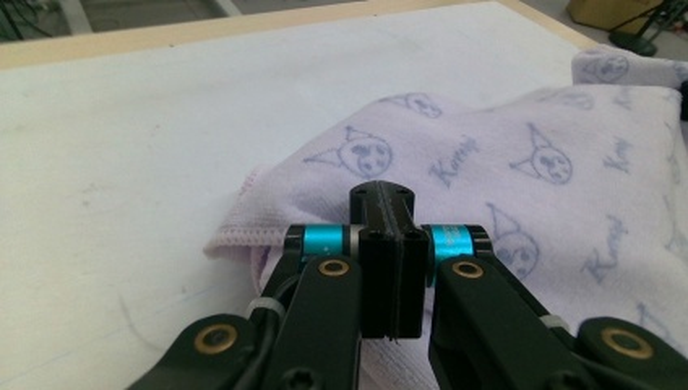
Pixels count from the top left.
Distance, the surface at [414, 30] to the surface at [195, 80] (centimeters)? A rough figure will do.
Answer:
22 cm
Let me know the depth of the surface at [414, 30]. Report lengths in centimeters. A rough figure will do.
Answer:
35 cm
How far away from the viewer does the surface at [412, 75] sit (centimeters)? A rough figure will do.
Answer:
30 cm
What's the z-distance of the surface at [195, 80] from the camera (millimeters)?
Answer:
250 mm
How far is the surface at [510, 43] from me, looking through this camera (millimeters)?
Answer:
370 mm
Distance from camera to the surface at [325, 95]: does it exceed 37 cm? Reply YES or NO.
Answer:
NO
